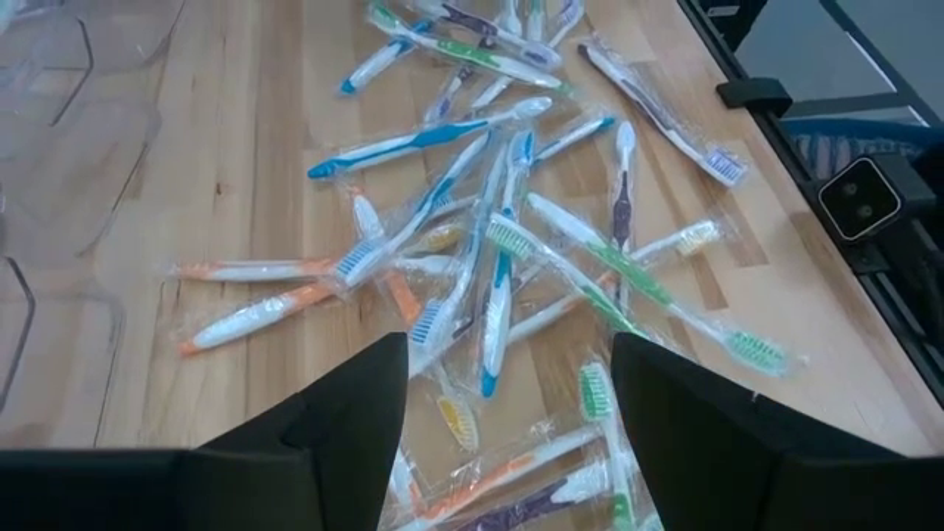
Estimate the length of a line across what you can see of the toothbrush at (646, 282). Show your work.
Physical size ≈ 16.7 cm
Opposite edges: (534, 210), (785, 371)
Size in pixels = sqrt((785 - 534)^2 + (371 - 210)^2) = 298 px
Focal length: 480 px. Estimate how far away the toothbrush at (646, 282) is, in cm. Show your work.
Distance = focal length * physical size / size in pixels = 480 * 16.7 / 298 = 26.9 cm
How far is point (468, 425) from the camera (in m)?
0.25
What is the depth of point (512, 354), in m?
0.28
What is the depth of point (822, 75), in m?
1.78
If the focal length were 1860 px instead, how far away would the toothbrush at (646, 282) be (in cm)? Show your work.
Distance = focal length * physical size / size in pixels = 1860 * 16.7 / 298 = 104.2 cm
